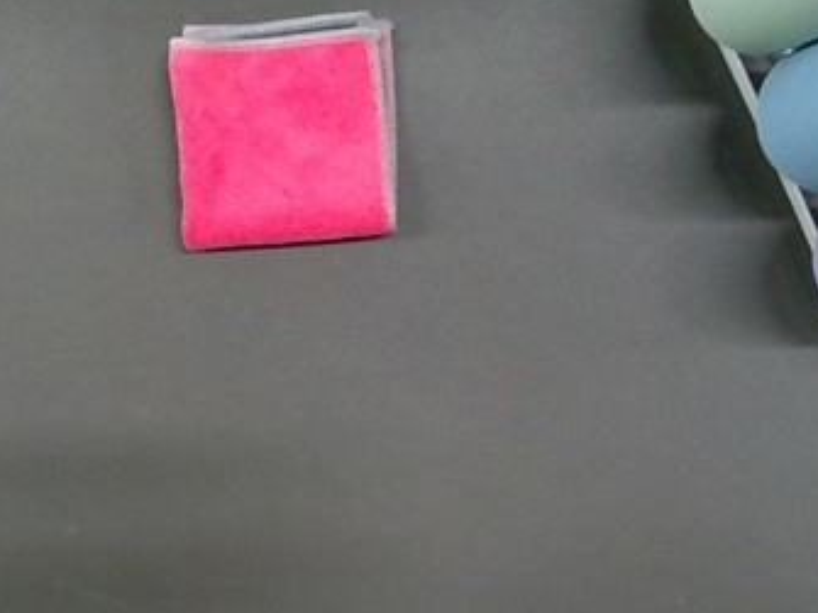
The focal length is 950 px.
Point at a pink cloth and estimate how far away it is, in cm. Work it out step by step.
Location: (284, 106)
Endpoints: (277, 22), (293, 242)
Size in the image = sqrt((293 - 277)^2 + (242 - 22)^2) = 221 px
True size ≈ 12.0 cm
Depth = focal length * true size / size in the image = 950 * 12.0 / 221 = 51.6 cm
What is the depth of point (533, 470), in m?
0.571
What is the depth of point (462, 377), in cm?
56.2
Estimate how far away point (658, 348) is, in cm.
55.1
